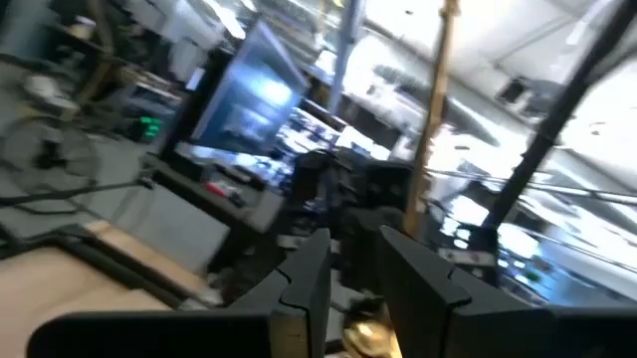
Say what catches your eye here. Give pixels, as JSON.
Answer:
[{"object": "held stem", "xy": [428, 129]}]

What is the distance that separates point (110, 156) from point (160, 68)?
5.110ft

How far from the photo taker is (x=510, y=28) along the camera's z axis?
282.0cm

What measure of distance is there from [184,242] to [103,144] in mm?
1942

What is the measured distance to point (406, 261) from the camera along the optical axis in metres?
0.078

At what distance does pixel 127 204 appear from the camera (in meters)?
2.825

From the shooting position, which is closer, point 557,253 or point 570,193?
point 570,193

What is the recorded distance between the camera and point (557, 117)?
2.003ft

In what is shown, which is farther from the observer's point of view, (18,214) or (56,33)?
(56,33)

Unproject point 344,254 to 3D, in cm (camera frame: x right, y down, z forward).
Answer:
(1.8, 5.4, 24.4)

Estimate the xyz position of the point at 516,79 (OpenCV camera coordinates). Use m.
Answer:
(2.078, -1.102, 3.403)

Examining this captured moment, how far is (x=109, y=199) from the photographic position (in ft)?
9.031

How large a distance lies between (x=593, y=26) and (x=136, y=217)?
3895 millimetres

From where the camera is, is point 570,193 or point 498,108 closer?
point 570,193

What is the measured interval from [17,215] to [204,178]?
171.3 centimetres

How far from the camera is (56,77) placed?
382.7cm

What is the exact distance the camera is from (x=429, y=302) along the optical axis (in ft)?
0.215

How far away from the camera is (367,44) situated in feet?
13.657
